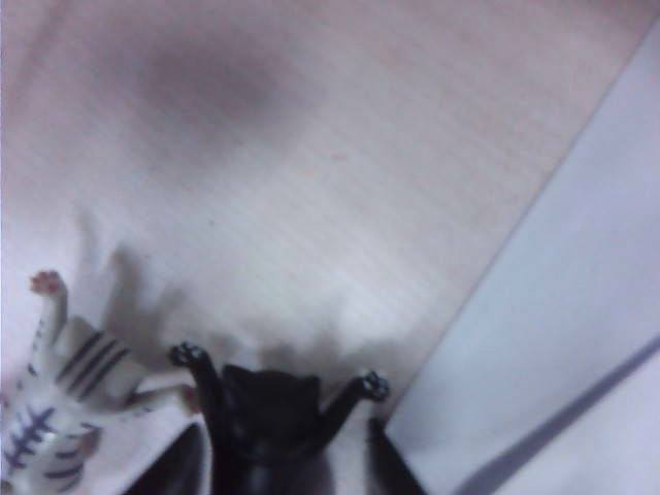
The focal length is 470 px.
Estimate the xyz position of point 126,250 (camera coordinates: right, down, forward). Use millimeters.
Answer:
(-42, 1, 94)

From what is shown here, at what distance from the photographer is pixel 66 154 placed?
0.304 ft

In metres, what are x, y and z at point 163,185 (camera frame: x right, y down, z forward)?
(-0.033, -0.012, 0.091)

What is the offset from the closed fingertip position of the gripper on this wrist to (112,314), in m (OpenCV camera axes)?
(-0.037, -0.023, 0.002)

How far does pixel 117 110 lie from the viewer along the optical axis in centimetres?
9.0

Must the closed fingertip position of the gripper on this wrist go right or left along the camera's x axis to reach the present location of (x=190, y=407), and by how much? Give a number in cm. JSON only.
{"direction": "left", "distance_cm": 2.0}

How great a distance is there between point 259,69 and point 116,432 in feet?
0.260

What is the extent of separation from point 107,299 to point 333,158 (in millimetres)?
55

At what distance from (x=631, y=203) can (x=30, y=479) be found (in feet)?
0.424

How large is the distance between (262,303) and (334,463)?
3.5 centimetres

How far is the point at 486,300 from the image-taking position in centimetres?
8.6

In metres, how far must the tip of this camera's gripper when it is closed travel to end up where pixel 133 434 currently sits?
0.034

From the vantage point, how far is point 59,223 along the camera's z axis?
96mm

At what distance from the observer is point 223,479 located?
0.291 feet

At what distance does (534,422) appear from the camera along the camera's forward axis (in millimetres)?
88

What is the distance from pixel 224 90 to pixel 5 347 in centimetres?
7.4

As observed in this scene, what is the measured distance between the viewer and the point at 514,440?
8.8 centimetres

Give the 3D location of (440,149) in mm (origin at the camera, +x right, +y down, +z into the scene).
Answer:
(18, -17, 82)

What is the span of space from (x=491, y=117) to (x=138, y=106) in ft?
0.211

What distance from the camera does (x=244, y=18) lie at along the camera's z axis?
0.083m

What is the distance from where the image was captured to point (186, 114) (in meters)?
0.088
